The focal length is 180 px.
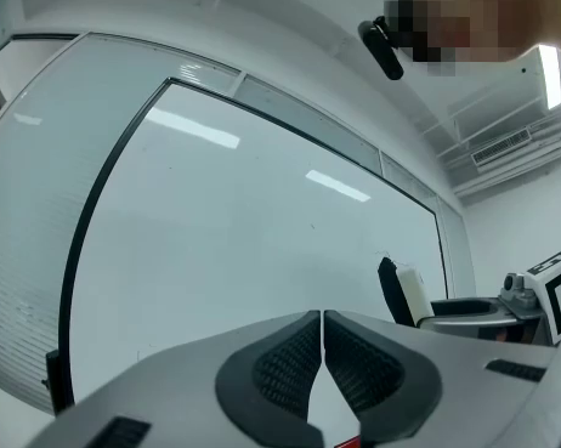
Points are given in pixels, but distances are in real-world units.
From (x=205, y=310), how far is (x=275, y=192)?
0.255 metres

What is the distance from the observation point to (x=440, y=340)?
0.051 metres

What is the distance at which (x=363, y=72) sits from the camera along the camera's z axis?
1.547 m

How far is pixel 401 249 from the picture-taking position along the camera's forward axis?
0.518m

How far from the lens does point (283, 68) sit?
1.051m

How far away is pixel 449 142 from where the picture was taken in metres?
1.897

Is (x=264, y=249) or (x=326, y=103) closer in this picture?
(x=264, y=249)

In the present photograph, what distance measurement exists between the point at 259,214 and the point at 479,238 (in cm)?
327.3

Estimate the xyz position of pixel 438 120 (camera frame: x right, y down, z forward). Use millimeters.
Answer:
(2059, -1454, 1697)

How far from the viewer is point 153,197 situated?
29.0 centimetres

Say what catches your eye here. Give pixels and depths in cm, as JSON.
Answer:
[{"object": "whiteboard", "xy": [237, 244], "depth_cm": 32.6}]

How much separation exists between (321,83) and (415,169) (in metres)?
1.246

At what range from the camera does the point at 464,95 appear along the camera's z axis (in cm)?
125.0

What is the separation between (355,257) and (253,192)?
0.286 m

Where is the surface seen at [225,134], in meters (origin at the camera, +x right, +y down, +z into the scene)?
(-0.123, -0.191, 0.377)

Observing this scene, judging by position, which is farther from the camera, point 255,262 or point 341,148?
point 341,148

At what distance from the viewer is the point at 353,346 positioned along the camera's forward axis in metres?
0.073

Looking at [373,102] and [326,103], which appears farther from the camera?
[373,102]
